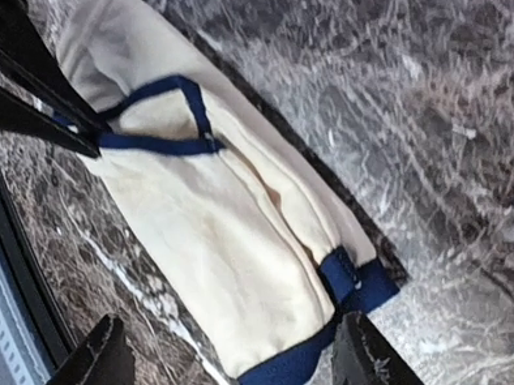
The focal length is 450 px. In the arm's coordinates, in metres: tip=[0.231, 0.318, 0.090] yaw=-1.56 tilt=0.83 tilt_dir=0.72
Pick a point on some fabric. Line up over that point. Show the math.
Fabric: pixel (258, 247)
Going straight down, the gripper lands at: (333, 302)
Offset right in the image ≈ -0.030 m
Offset up in the image ≈ 0.017 m
Image right, in the arm's axes = (cos(yaw), sin(yaw)) = (cos(-1.56), sin(-1.56)) = (0.011, -1.000)
Image up, in the arm's axes = (-sin(yaw), cos(yaw)) = (1.000, 0.011)
Move = offset right × image right + offset up × image up = -0.030 × (0.011, -1.000) + 0.017 × (1.000, 0.011) = (0.017, 0.030) m
Target = tip + move = (0.231, 0.318) + (0.017, 0.030) = (0.248, 0.348) m
Length of the move = √(0.017² + 0.030²) = 0.034 m
Lined up already (within 0.02 m)? 0.034 ≥ 0.02, so no
